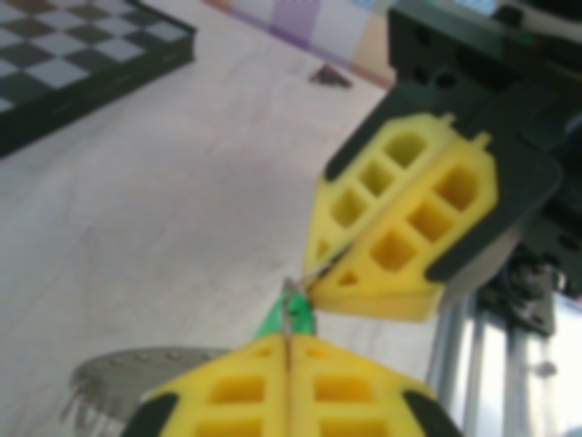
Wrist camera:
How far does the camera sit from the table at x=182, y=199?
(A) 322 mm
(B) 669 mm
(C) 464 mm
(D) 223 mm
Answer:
A
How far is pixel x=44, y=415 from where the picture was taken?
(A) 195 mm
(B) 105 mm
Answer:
A
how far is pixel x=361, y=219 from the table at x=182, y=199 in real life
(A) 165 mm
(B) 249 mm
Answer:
B
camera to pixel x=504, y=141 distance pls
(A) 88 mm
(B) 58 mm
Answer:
A
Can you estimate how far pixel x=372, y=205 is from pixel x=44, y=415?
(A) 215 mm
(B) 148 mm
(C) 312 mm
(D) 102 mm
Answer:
A
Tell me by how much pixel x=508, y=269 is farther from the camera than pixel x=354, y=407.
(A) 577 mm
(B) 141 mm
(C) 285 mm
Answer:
C
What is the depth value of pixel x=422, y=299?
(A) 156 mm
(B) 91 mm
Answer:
B
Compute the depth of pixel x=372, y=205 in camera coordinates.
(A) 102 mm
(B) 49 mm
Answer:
A
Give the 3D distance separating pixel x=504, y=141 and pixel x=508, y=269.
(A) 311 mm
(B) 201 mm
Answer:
A
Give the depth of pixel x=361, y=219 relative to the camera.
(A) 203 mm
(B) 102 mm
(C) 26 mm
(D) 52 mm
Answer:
B
